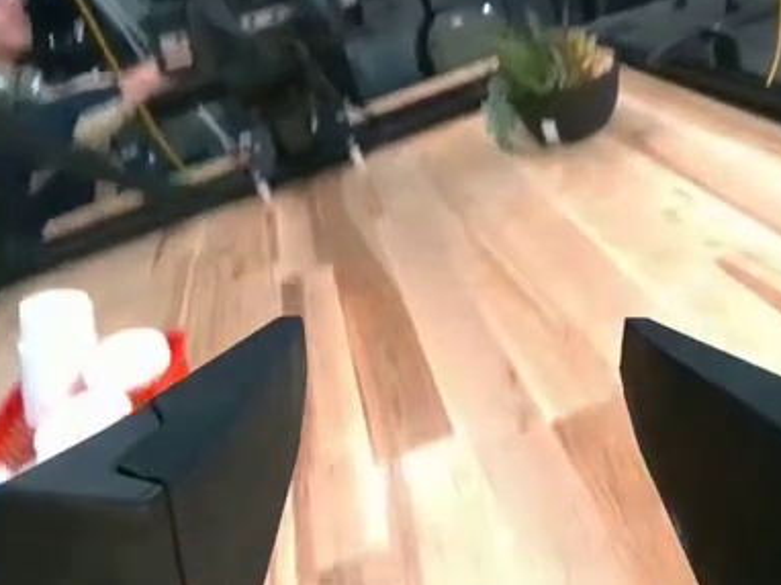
how far do the fingers have to go forward to get to the red basket at (1, 448)
Answer in centimeters. -> 21.3
left or right for the red basket at (1, 448) -> left
